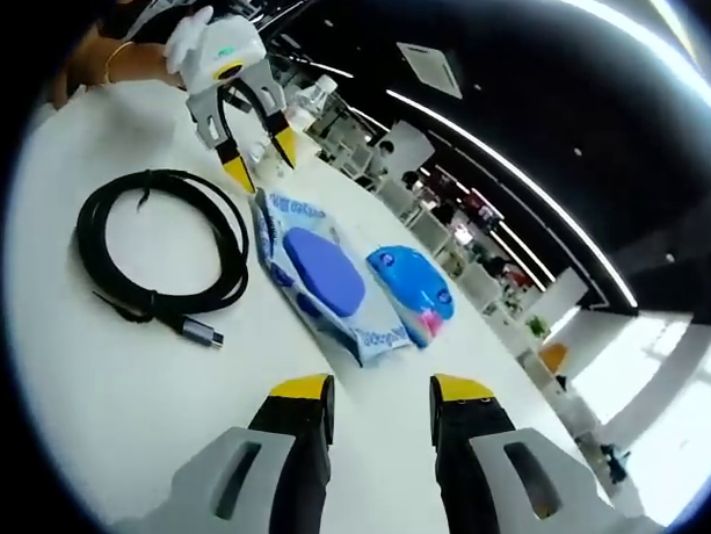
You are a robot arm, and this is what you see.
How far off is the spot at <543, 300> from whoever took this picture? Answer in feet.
12.1
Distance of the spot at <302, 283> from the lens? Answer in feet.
0.7
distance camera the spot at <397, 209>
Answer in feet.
10.0
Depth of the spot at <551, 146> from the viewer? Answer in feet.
7.2
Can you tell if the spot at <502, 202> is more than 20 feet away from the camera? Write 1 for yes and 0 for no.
0
